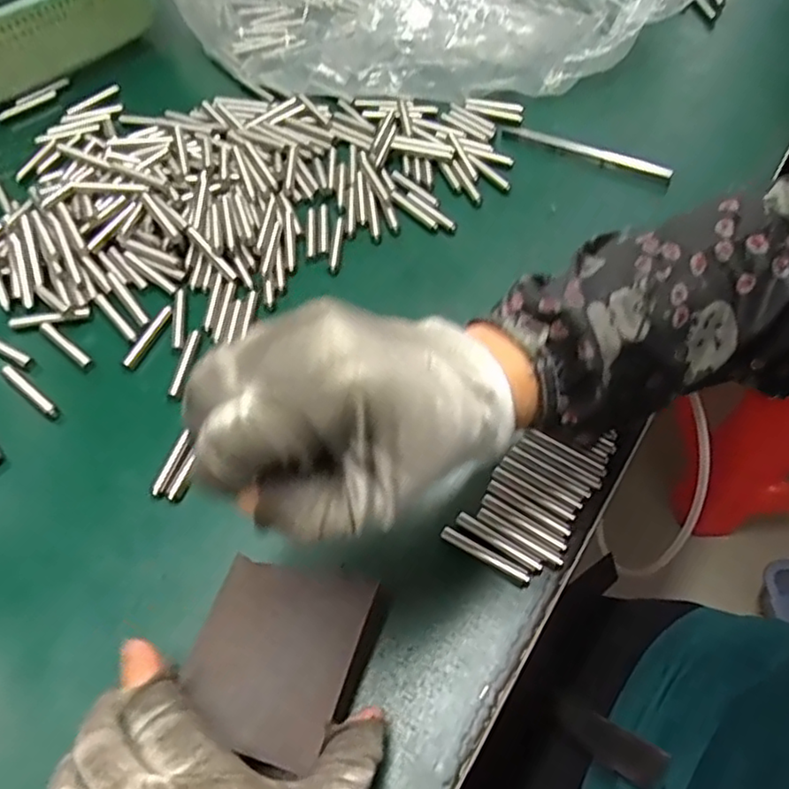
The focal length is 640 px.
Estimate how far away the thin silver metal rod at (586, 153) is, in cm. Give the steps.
Endpoints: (499, 127), (673, 175)
Real size ≈ 13.9 cm
Size in the image = √((673 − 499)² + (175 − 127)²) = 180 px
Distance = focal length × real size / size in the image = 640 × 13.9 / 180 = 49.4 cm
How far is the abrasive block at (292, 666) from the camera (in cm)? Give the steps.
Endpoints: (332, 571), (243, 759)
Real size ≈ 9.2 cm
Size in the image = √((332 − 243)² + (759 − 571)²) = 208 px
Distance = focal length × real size / size in the image = 640 × 9.2 / 208 = 28.3 cm
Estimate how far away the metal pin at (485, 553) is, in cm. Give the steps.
Endpoints: (442, 530), (529, 581)
Real size ≈ 5.0 cm
Size in the image = √((529 − 442)² + (581 − 530)²) = 101 px
Distance = focal length × real size / size in the image = 640 × 5.0 / 101 = 31.7 cm
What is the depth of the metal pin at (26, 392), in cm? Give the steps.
Endpoints: (2, 365), (57, 419)
Real size ≈ 4.5 cm
Size in the image = √((57 − 2)² + (419 − 365)²) = 77 px
Distance = focal length × real size / size in the image = 640 × 4.5 / 77 = 37.4 cm
